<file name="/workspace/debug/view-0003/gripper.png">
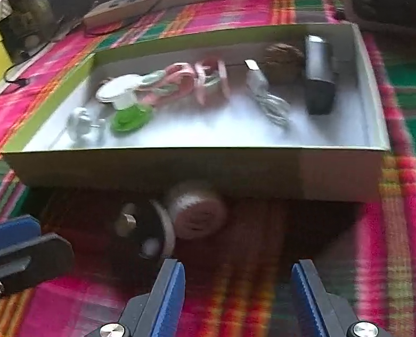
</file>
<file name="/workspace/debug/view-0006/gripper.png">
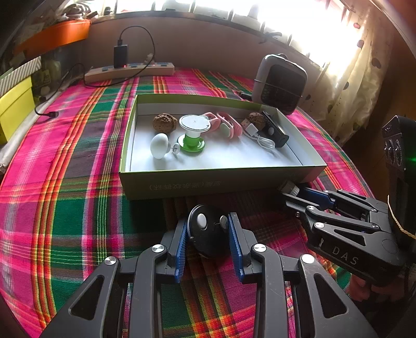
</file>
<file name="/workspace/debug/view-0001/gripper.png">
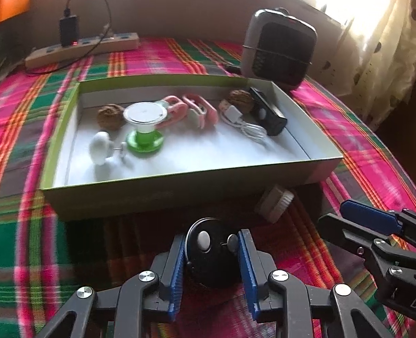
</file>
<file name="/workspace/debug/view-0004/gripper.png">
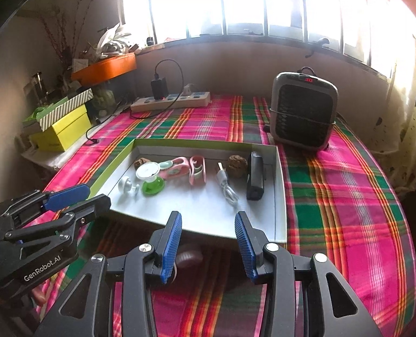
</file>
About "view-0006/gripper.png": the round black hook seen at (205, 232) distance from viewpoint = 10.4 cm
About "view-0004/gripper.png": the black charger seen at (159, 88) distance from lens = 45.6 cm
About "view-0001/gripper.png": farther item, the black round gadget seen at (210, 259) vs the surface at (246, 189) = the surface at (246, 189)
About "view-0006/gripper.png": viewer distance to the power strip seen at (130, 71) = 31.6 cm
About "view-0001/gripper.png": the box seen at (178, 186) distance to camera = 12.5 cm
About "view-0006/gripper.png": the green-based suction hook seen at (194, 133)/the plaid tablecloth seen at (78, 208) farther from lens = the green-based suction hook
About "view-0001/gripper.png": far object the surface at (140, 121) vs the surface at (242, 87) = the surface at (242, 87)
